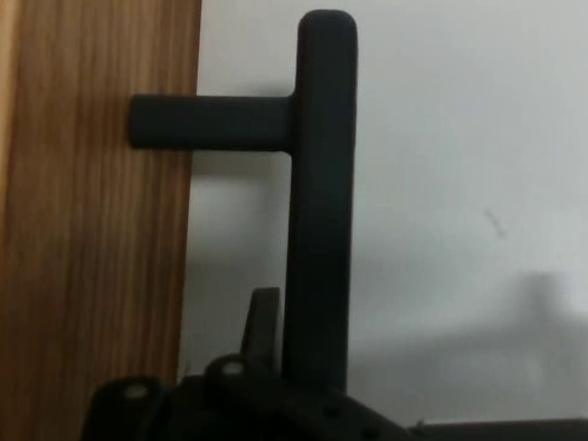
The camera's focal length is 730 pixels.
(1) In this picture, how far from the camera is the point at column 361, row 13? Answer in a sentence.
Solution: The distance between the lens and the point at column 361, row 13 is 221 mm.
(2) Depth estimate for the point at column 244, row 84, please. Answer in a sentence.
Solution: By my estimate, the point at column 244, row 84 is 222 mm from the camera.
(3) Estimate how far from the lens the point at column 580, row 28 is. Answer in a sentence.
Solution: The distance between the lens and the point at column 580, row 28 is 214 mm.
